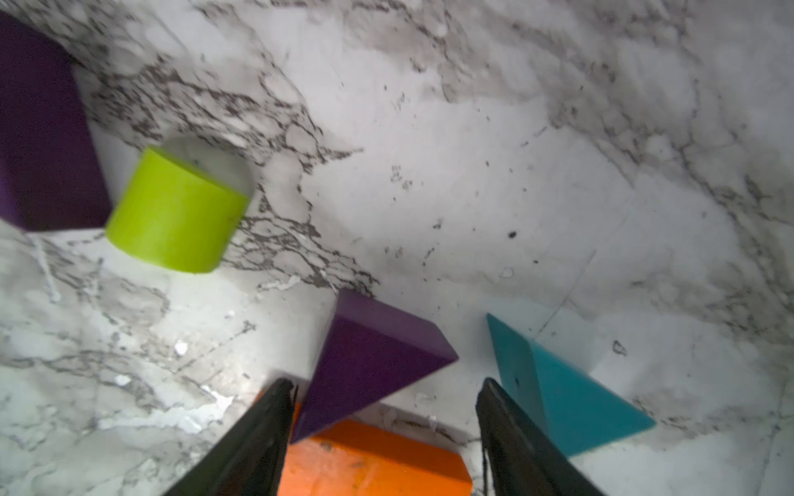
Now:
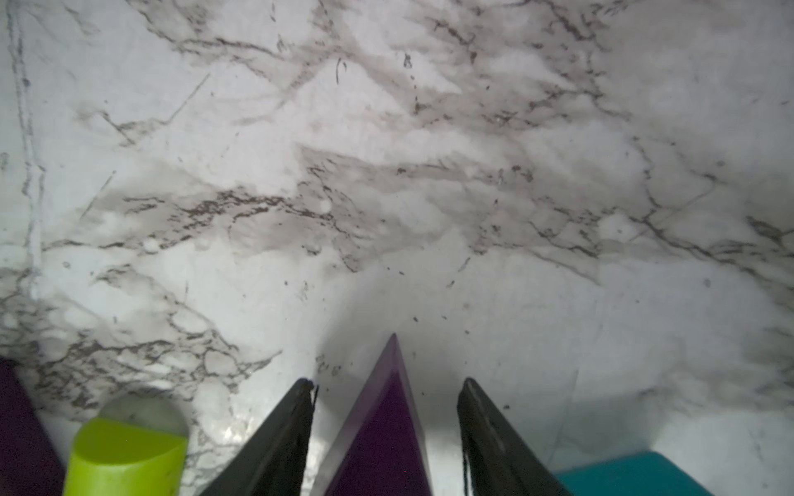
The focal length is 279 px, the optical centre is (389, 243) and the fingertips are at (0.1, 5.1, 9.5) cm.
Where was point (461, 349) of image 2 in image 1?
[516, 202]
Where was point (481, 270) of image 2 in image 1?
[552, 141]
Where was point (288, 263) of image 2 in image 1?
[393, 70]
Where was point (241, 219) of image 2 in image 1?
[360, 9]
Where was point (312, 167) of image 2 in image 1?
out of view
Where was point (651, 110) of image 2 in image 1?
[714, 62]
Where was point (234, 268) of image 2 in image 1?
[340, 54]
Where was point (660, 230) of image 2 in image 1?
[688, 161]
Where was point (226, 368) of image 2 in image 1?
[306, 147]
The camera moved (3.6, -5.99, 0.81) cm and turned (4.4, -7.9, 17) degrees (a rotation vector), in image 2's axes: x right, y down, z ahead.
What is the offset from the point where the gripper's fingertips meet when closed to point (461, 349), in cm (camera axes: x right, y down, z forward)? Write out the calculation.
Match in image 1: (516, 202)
Lens distortion: small
With the camera's turn undone = (516, 202) rotated by (-4.4, 7.9, -17) degrees = (547, 178)
Parallax in y = 178 - 349 = -171 px
Pixels from centre = 178 - 243 = -65 px
Depth = (focal length * move down - pixels from centre * move ahead) / parallax = (279 * (-5.99) - (-65) * 0.81) / (-171) = (-1671.21 - (-52.65)) / (-171) = -1618.56 / (-171) = 9.5 cm
Right of the camera: about 2.5 cm
Down from the camera: about 3.4 cm
From the fingertips = (right, down, depth) - fingertips = (2.5, 3.4, 9.5) - (0.1, 5.1, 9.5) = (2.4, -1.7, 0.0) cm
Between the fingers? maybe
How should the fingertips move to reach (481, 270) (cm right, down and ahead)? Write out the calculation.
Match in image 1: (552, 141)
Lens distortion: small
With the camera's turn undone = (552, 141) rotated by (-4.4, 7.9, -17) degrees = (564, 106)
Parallax in y = 106 - 270 = -164 px
Pixels from centre = 106 - 243 = -137 px
Depth = (focal length * move down - pixels from centre * move ahead) / parallax = (279 * (-5.99) - (-137) * 0.81) / (-164) = (-1671.21 - (-110.97)) / (-164) = -1560.24 / (-164) = 9.5 cm
Right of the camera = (x - centre x) * depth / focal length = (481 - 389) * 9.5 / 279 = 3.1 cm
Down from the camera = (y - centre y) * depth / focal length = (270 - 243) * 9.5 / 279 = 0.9 cm
From the fingertips = (right, down, depth) - fingertips = (3.1, 0.9, 9.5) - (0.1, 5.1, 9.5) = (3.0, -4.2, 0.0) cm
Between the fingers? no
